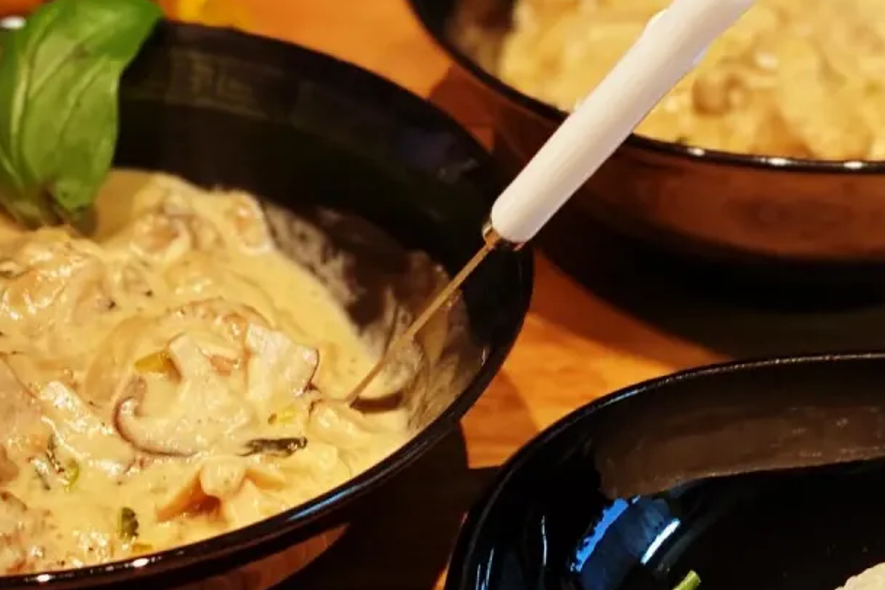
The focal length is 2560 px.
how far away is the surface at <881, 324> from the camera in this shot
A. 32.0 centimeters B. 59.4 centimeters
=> B
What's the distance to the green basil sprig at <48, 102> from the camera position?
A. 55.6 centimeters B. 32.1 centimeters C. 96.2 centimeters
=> A
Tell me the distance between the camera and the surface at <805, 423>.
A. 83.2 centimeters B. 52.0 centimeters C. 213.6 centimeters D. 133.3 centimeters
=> B
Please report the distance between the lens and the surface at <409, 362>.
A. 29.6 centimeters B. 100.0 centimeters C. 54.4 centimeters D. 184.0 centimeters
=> C
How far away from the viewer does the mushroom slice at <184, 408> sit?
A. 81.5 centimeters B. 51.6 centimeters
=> B
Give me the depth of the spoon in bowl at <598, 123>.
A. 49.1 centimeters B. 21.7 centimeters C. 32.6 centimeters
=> A
